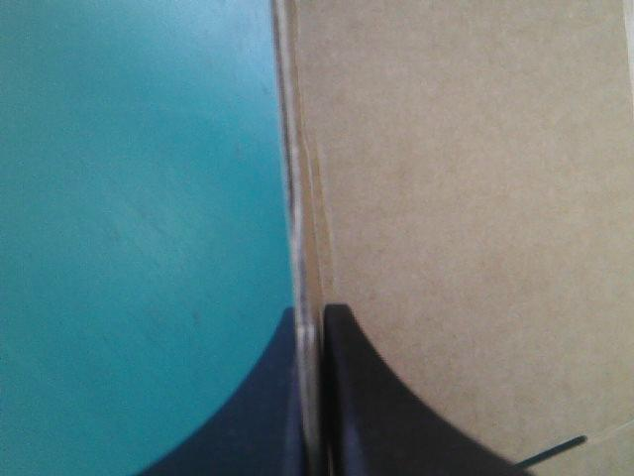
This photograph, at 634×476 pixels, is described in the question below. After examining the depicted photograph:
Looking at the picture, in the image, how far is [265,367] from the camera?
0.290 ft

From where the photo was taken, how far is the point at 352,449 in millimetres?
65

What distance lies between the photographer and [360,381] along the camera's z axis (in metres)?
0.08

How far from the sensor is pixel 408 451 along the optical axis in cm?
6.2

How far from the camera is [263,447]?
0.06 m

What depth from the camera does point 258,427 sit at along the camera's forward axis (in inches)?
2.73

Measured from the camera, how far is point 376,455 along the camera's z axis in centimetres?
6.1

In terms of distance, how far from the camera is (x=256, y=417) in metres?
0.07

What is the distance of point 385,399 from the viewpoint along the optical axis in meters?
0.08
